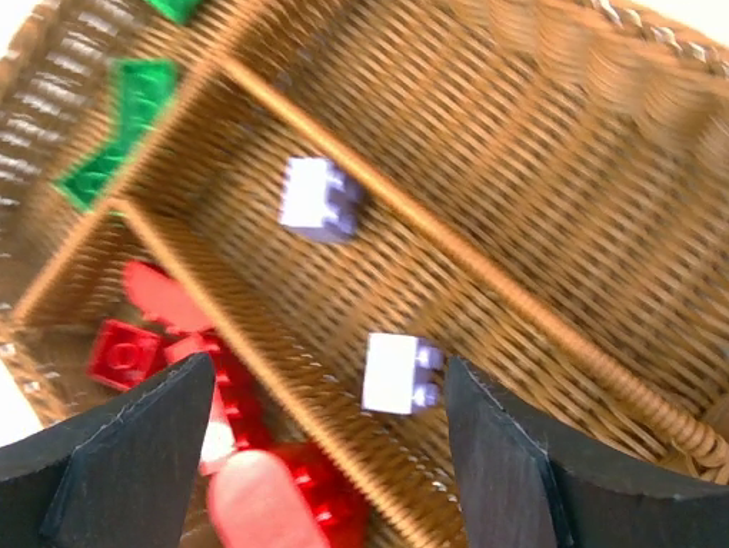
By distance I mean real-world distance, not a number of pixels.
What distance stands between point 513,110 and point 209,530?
9.61 inches

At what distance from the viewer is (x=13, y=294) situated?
1.011 feet

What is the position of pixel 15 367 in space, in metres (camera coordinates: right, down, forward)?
(-0.174, 0.046, 0.270)

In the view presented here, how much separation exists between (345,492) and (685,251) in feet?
0.563

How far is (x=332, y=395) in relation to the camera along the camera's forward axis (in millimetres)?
250

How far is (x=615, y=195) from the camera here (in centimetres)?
24.6

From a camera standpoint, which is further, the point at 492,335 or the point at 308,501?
the point at 492,335

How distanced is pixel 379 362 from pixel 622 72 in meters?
0.152

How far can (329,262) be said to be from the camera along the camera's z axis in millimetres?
285

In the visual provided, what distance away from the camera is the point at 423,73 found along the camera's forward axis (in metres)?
0.285

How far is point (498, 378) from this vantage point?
0.817 feet

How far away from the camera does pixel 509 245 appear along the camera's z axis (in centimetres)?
25.7

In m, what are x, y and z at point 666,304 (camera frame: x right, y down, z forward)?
(0.123, 0.012, 0.232)

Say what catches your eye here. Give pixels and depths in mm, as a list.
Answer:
- red legos [266,531]: 208 mm

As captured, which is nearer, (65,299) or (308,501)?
(308,501)

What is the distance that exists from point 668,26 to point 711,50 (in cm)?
1.7

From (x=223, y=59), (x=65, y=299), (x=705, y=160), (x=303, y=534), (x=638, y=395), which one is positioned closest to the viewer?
(x=638, y=395)

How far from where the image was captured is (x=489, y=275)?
204 millimetres
